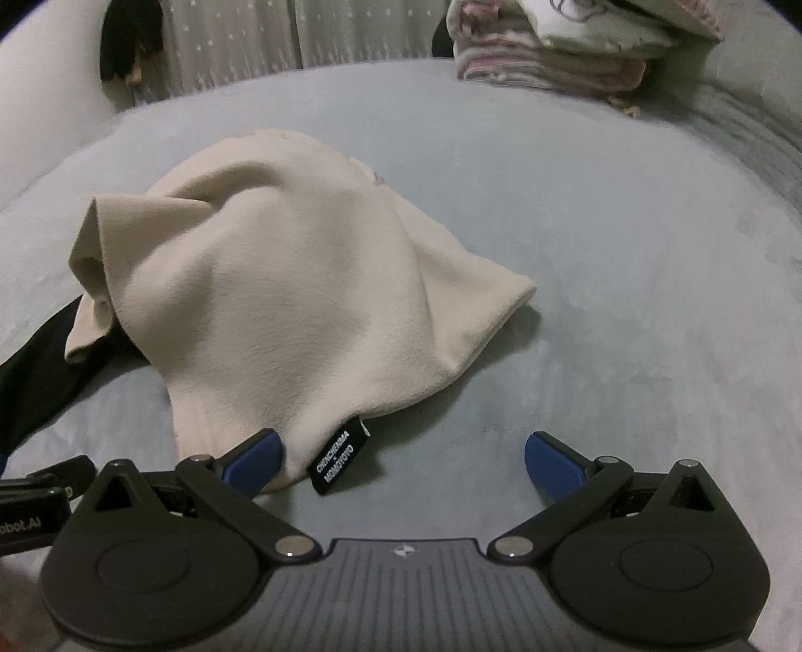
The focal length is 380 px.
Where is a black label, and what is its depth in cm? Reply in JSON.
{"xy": [346, 442], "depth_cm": 13.6}
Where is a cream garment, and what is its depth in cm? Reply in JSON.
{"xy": [288, 295], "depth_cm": 15.1}
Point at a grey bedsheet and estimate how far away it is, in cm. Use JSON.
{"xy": [655, 347], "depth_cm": 17.6}
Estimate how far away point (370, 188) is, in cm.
19.0
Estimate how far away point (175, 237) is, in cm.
15.2
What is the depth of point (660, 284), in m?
0.211
